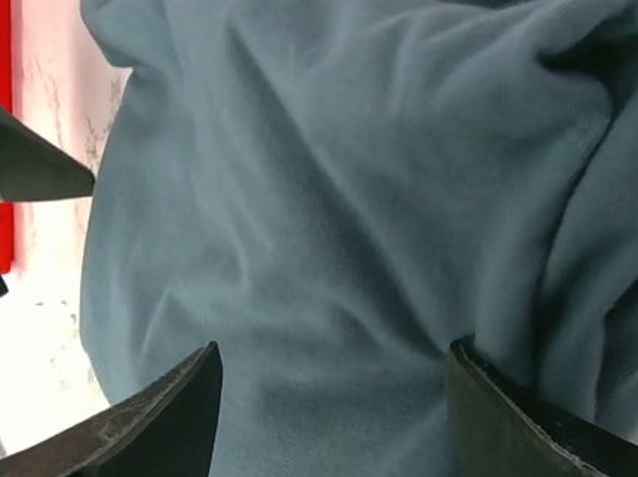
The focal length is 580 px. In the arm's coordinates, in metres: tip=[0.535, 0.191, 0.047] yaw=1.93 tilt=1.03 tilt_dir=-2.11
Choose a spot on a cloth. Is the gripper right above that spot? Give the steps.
Cloth: at (515, 138)
Where the gripper would land: (332, 362)
Error right in the image ≈ 0.052 m
Error up in the image ≈ 0.052 m
Image right, in the arm's axes = (cos(yaw), sin(yaw)) = (cos(1.93), sin(1.93)) = (-0.352, 0.936)
Image up, in the arm's axes = (-sin(yaw), cos(yaw)) = (-0.936, -0.352)
Move = error right × image right + error up × image up = 0.052 × (-0.352, 0.936) + 0.052 × (-0.936, -0.352) = (-0.067, 0.030) m
Goal = tip + move = (0.535, 0.191) + (-0.067, 0.030) = (0.468, 0.221) m
Length of the move = √((-0.067)² + 0.030²) = 0.073 m
Lined up (within 0.02 m)? 0.073 ≥ 0.02, so no
